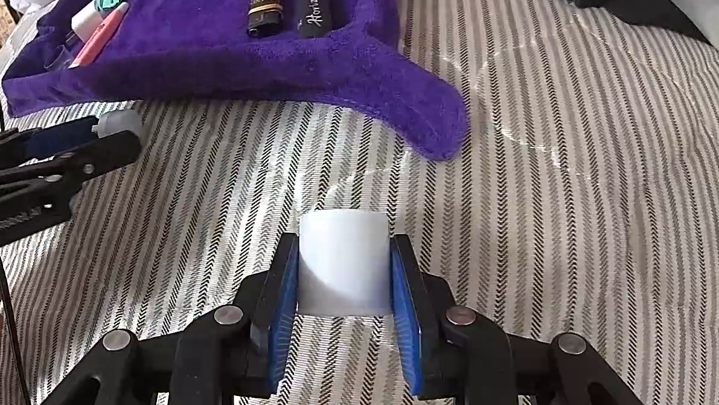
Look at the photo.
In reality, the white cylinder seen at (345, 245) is 27 mm wide.
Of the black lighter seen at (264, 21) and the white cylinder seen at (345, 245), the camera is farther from the black lighter.
